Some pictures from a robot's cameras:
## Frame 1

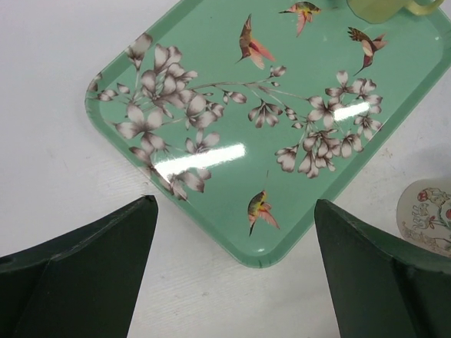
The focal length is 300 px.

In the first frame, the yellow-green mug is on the right.
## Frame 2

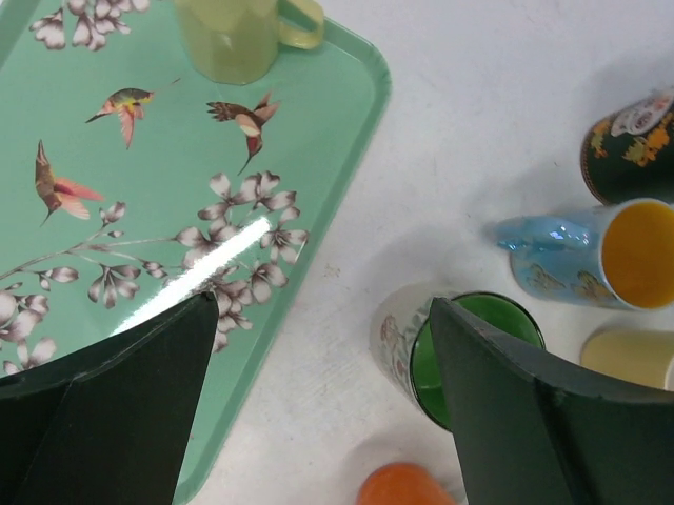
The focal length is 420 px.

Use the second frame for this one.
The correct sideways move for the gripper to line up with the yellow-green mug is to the left.
